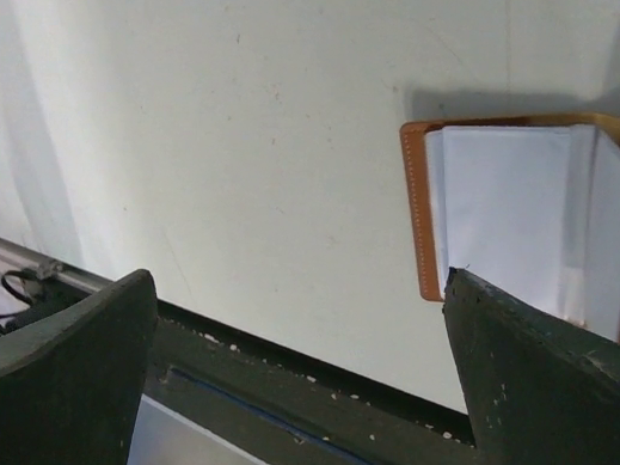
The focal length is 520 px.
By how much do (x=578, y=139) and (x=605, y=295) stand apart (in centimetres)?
7.0

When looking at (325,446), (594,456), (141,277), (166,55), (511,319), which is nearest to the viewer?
(594,456)

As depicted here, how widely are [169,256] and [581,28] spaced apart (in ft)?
1.091

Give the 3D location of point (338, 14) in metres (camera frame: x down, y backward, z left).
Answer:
(-0.109, -0.254, -0.014)

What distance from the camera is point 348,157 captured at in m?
0.286

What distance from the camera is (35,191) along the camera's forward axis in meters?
0.514

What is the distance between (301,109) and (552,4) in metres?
0.136

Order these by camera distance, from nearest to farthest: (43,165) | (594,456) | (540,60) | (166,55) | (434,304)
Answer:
(594,456) → (540,60) → (434,304) → (166,55) → (43,165)

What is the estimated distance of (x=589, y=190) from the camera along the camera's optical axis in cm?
21.4

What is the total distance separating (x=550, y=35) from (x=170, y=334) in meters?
0.386

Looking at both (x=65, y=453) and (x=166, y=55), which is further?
(x=166, y=55)

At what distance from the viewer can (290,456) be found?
0.432 metres

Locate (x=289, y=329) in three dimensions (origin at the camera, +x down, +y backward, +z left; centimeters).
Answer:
(7.0, -37.4, 1.5)

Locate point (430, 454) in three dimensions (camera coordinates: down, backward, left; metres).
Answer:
(0.146, -0.341, -0.079)

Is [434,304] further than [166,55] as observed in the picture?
No

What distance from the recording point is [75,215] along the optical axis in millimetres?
487

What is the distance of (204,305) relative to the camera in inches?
16.69

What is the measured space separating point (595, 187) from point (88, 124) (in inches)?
14.44

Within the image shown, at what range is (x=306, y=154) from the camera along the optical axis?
0.990ft

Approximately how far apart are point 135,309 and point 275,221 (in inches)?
8.40

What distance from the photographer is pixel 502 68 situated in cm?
22.2

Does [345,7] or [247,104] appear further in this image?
[247,104]

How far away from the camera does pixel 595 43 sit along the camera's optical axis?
0.199 meters
